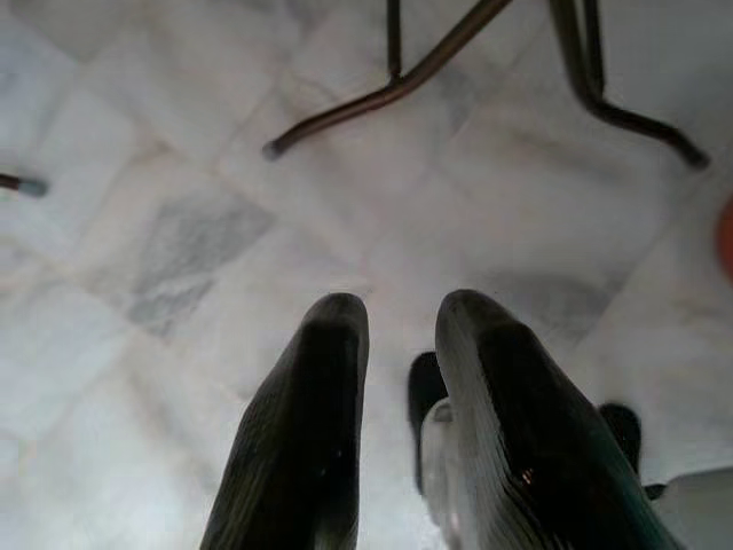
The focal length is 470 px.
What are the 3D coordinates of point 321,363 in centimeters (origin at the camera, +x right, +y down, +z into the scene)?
(-0.7, 1.3, 6.9)

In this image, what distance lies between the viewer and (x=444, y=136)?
717 millimetres

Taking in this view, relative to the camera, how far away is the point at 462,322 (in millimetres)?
84

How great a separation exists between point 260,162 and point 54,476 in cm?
55.1

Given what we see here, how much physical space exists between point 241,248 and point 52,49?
21.17 inches

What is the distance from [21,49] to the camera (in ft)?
2.734

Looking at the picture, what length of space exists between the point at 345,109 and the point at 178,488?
569 millimetres

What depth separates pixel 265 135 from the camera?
0.753 meters

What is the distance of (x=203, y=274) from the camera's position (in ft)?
2.295

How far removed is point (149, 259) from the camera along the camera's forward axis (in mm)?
712

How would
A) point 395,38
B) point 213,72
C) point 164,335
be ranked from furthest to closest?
point 213,72 → point 164,335 → point 395,38

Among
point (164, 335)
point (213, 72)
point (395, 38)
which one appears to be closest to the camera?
point (395, 38)

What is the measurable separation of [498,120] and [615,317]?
1.125ft

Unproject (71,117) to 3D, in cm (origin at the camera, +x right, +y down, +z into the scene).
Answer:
(-52.0, -27.7, 80.9)

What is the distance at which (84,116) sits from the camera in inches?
31.81

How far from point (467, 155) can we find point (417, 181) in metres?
0.089

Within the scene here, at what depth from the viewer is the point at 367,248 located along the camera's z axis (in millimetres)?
687

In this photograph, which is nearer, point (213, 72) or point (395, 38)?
point (395, 38)

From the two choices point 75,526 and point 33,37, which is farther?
point 33,37

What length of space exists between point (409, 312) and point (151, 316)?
0.384 m

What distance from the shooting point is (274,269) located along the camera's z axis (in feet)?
2.271

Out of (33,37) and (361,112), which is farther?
(33,37)

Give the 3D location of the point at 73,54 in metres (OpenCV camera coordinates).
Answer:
(-0.528, -0.396, 0.828)
